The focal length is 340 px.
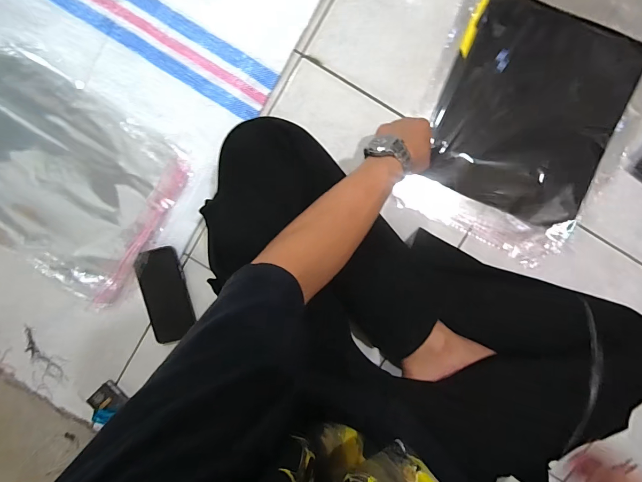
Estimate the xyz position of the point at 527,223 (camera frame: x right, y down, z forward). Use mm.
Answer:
(346, -30, 564)

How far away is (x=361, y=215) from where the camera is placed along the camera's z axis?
391 mm

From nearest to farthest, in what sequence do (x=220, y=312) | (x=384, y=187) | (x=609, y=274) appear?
(x=220, y=312) < (x=384, y=187) < (x=609, y=274)

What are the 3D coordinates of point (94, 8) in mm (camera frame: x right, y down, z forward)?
(-382, -392, 568)

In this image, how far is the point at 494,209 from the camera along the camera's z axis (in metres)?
0.564

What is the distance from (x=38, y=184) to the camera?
1.978ft

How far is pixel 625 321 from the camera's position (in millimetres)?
513

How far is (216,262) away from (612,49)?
665 mm

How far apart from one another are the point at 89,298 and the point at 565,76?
863 mm

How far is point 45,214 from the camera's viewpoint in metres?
0.608

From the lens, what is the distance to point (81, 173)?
0.605 m

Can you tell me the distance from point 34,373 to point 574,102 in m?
1.029

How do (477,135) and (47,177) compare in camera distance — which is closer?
(477,135)

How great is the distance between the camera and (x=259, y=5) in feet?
1.830

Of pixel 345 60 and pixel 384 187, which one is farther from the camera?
pixel 345 60

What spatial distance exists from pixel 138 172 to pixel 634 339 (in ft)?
2.735

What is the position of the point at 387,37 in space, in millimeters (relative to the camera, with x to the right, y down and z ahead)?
(111, -339, 561)

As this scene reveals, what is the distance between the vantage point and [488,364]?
1.806 feet

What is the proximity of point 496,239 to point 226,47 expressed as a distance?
56.1 cm

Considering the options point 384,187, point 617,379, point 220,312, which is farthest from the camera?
point 617,379

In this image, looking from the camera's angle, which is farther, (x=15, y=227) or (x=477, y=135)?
(x=15, y=227)

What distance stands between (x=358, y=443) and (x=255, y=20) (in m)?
0.633

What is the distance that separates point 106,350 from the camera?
62.8 cm
